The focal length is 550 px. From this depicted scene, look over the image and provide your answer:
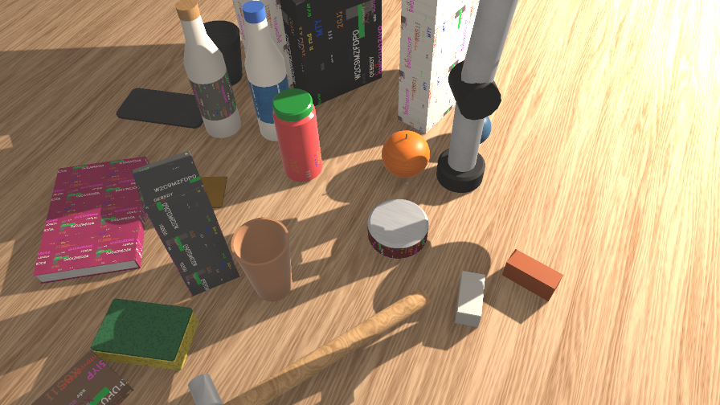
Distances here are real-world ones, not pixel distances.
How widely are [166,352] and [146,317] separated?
0.058 m

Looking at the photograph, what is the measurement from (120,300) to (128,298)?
0.044 meters

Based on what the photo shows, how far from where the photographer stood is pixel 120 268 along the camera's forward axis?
2.502 ft

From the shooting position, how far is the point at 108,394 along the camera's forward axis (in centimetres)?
63.1

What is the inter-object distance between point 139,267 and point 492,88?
533 millimetres

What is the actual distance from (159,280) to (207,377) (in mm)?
176

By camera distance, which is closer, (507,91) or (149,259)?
(149,259)

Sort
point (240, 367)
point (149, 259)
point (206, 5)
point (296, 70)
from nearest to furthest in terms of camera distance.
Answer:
1. point (240, 367)
2. point (149, 259)
3. point (296, 70)
4. point (206, 5)

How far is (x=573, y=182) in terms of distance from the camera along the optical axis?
2.752 ft

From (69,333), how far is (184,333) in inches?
6.57

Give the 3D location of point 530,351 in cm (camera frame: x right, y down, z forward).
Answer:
(21.0, 18.4, 67.3)

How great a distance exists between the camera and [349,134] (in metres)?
0.918

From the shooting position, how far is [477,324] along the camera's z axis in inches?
27.09

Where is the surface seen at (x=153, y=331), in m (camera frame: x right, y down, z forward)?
(-0.252, 0.157, 0.666)

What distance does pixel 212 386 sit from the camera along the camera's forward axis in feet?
2.092

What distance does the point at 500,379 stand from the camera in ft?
2.142

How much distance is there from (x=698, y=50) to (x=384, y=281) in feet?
2.546

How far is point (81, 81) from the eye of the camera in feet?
3.372

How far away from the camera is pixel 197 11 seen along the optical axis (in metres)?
0.763

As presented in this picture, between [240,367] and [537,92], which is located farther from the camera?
[537,92]

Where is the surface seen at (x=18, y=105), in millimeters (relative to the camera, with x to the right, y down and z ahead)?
(-618, -175, 990)

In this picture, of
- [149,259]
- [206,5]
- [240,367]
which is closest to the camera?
[240,367]

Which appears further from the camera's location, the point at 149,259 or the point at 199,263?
the point at 149,259
